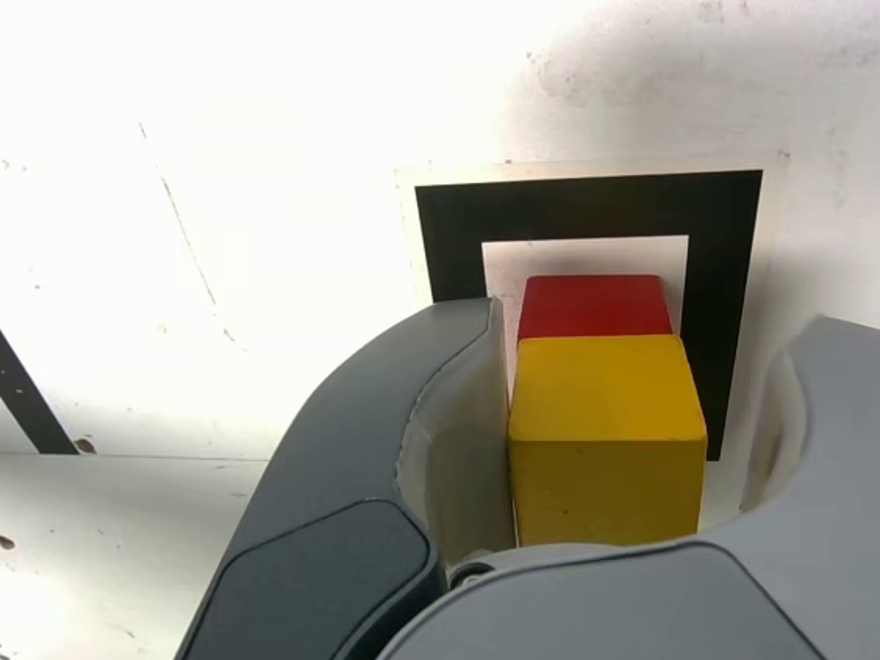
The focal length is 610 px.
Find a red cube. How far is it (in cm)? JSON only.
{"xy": [594, 305], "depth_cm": 16.9}
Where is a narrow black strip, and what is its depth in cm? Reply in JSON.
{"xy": [28, 408], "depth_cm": 25.2}
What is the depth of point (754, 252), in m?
0.18
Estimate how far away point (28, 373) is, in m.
0.24
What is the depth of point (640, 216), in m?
0.18
